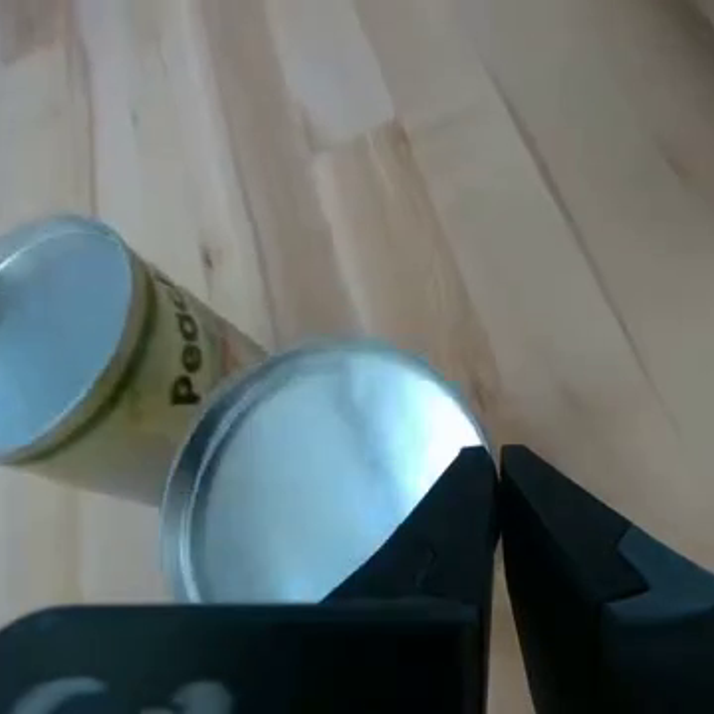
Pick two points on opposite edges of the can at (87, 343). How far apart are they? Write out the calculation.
Physical span ≈ 5.8 cm
Opposite edges: (2, 463), (147, 261)
Span in the image = √((147 − 2)² + (463 − 261)²) = 249 px
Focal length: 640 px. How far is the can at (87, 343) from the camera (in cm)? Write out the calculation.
Distance = focal length × physical span / span in the image = 640 × 5.8 / 249 = 14.9 cm
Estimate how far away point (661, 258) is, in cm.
22.5
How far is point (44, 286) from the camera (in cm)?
16.5
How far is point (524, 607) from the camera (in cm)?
8.9
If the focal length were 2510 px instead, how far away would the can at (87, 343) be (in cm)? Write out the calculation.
Distance = focal length × physical span / span in the image = 2510 × 5.8 / 249 = 58.5 cm
